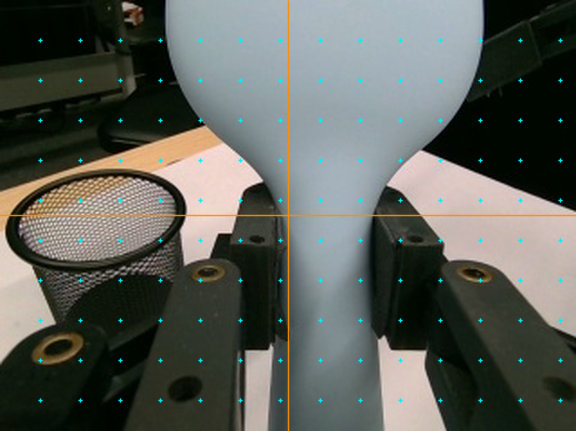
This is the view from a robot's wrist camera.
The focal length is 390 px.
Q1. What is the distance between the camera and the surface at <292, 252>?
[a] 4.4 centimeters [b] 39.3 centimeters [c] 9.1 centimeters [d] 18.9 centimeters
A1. [c]

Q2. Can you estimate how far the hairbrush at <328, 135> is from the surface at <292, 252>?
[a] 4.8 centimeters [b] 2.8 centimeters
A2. [b]

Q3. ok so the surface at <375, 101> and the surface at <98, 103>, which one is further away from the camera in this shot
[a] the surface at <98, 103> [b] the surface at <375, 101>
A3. [a]

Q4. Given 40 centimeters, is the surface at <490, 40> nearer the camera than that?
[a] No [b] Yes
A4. [b]

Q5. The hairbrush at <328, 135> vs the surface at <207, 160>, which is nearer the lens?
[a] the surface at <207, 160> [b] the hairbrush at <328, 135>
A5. [b]

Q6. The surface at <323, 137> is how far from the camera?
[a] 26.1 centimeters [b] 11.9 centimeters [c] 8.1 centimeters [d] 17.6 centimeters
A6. [c]

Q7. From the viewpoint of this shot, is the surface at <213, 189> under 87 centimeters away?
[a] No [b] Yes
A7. [b]

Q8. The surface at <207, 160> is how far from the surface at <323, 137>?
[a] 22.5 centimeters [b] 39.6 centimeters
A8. [b]

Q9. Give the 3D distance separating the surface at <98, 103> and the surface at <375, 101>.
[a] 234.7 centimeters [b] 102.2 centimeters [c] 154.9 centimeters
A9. [a]

